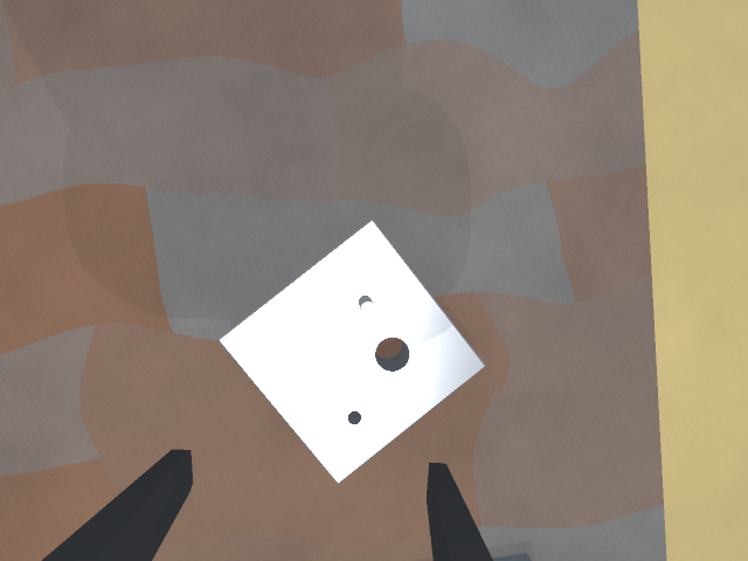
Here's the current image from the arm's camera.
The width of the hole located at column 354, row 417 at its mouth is 0.005m.
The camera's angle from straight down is 4 degrees.
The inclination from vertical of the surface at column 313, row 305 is 90 degrees.
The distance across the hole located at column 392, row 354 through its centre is 0.011m.
